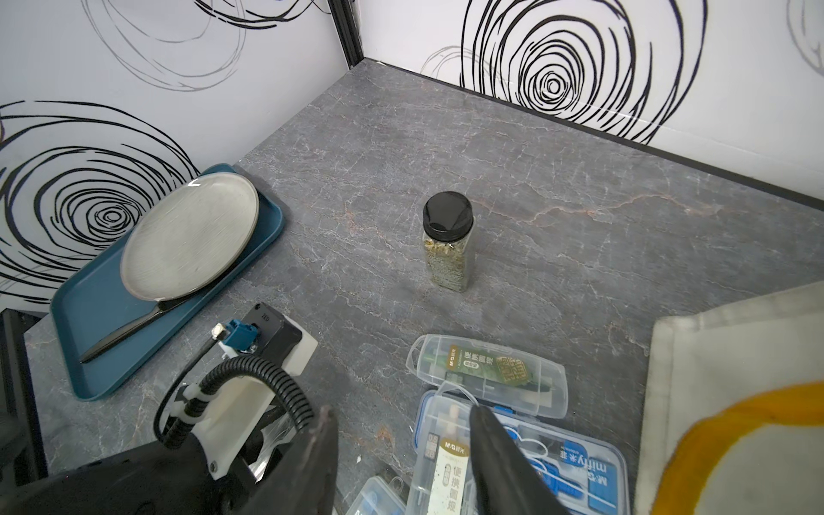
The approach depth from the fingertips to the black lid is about 6.7 in.
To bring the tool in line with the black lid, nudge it right.
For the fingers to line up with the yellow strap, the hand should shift 6.4 in right.
